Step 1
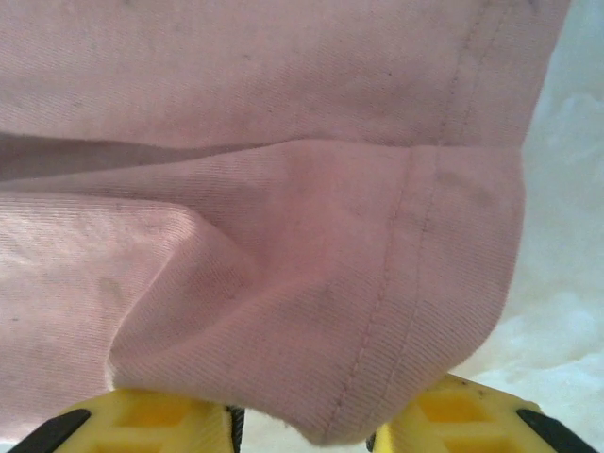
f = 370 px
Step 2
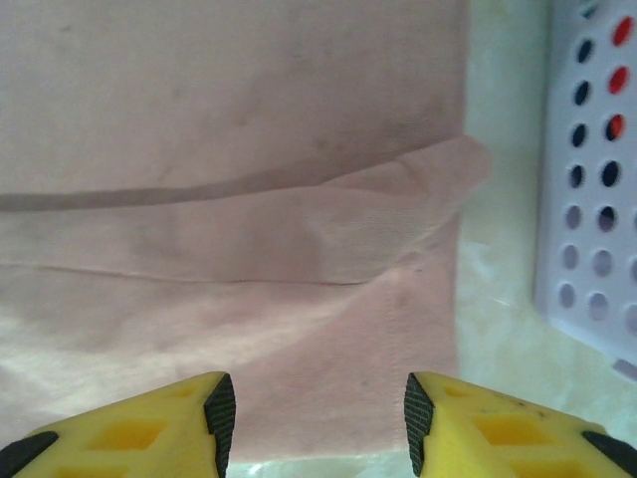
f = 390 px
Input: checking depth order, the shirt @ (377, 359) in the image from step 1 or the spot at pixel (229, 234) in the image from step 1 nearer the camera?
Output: The shirt @ (377, 359) in the image from step 1, it seems.
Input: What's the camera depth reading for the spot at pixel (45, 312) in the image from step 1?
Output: I'd estimate 97 mm.
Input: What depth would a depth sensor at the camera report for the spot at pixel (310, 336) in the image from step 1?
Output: Around 65 mm.
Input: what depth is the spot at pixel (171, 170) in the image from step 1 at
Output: 98 mm from the camera.
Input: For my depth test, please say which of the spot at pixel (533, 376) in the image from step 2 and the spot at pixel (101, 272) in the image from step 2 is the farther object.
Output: It's the spot at pixel (533, 376) in the image from step 2.
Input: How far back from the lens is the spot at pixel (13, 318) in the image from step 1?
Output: Estimated at 97 mm.
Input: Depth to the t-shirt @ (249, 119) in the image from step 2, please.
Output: Looks like 148 mm.
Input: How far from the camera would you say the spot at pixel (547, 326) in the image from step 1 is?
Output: Looks like 134 mm.
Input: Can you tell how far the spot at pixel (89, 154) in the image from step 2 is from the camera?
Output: Estimated at 143 mm.
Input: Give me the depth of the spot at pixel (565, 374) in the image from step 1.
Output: Maybe 140 mm.
